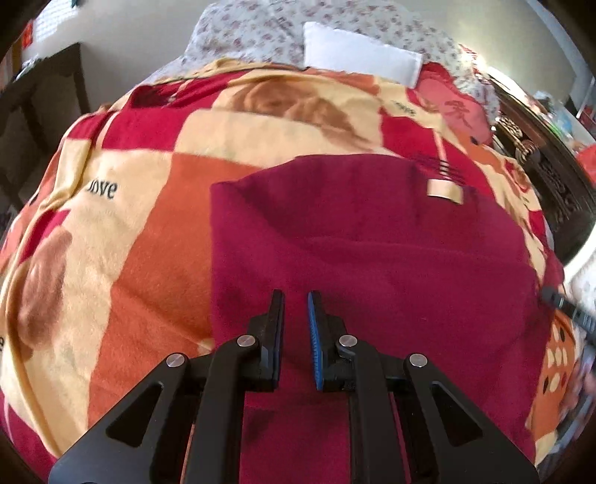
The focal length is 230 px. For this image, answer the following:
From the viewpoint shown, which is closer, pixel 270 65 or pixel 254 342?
pixel 254 342

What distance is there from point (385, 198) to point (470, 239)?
11.1cm

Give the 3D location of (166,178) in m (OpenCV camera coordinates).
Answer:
(-0.120, -0.061, 0.185)

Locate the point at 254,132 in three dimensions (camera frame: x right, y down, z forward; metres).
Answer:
(-0.038, -0.105, 0.197)

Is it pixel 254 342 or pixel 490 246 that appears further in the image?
pixel 490 246

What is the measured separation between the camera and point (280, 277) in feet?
0.452

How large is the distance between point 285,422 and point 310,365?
0.043m

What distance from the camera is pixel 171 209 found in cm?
17.5

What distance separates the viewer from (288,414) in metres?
0.112

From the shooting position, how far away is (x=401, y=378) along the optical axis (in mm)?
63

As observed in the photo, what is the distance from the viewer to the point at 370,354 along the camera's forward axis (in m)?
0.070

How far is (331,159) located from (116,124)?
0.261 metres

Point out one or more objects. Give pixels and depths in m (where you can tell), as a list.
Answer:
- beige neck label (445, 192): 0.195 m
- dark red garment (372, 253): 0.170 m
- white pillow (357, 56): 0.501 m
- pink cushion (458, 112): 0.563 m
- dark cabinet (32, 118)

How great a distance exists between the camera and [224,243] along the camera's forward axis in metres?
0.148

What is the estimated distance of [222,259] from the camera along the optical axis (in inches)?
5.69

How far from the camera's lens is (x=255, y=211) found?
15.8 cm

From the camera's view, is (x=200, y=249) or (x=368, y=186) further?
(x=368, y=186)

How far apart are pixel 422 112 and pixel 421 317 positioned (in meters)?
0.441
